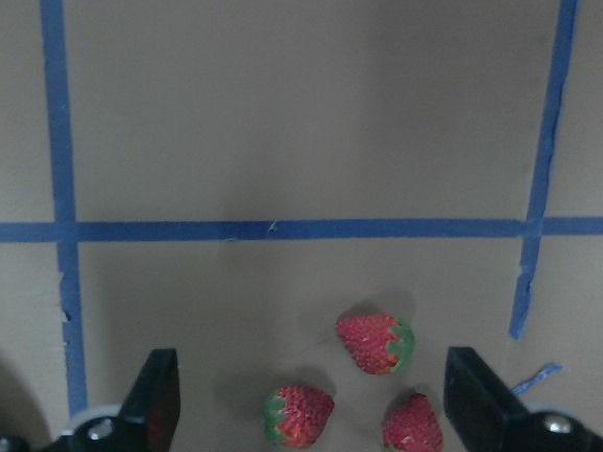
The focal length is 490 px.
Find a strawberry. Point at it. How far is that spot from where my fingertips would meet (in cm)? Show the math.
Where the fingertips would meet: pixel (311, 367), depth ≈ 15.9 cm
Strawberry: pixel (296, 412), depth ≈ 24.3 cm
Forward = object depth - fingertip depth = 24.3 - 15.9 = 8.4 cm
Right of the fingertips ≈ -0.1 cm
Down from the fingertips ≈ 4.3 cm
Straight-line distance = √(forward² + right² + down²) = √(8.4² + (-0.1)² + 4.3²) = 9.4 cm
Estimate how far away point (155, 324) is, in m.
0.250
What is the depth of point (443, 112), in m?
0.237
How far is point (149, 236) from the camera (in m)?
0.239
